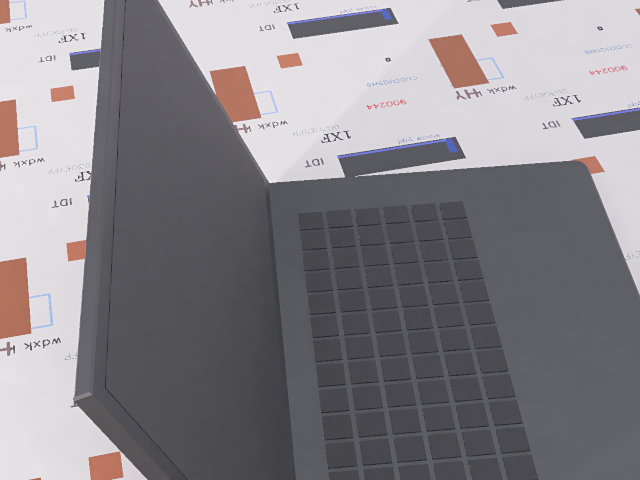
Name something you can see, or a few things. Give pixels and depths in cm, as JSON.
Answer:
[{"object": "laptop", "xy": [339, 303], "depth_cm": 72.5}]

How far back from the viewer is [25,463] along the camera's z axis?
657mm

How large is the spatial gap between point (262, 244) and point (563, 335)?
0.630 ft

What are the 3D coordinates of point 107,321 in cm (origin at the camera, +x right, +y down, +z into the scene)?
(-8.5, 3.2, 46.8)

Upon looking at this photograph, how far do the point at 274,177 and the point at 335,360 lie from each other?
0.186 metres

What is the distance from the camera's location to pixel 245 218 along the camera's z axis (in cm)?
71.8

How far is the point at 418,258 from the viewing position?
75.3 cm

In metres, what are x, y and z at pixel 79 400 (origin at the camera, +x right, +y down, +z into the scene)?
(-0.089, 0.059, 0.434)

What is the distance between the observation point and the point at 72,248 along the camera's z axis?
0.782 meters

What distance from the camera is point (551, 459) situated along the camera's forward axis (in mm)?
638

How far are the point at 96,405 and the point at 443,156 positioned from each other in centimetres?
46.0

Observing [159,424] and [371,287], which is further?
[371,287]

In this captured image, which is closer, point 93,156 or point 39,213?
point 93,156

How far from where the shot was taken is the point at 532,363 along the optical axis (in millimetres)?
687

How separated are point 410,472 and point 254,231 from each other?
0.605 feet

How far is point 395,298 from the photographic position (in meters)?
0.726

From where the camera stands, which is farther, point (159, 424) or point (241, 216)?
point (241, 216)

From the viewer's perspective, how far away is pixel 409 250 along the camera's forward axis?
757 mm
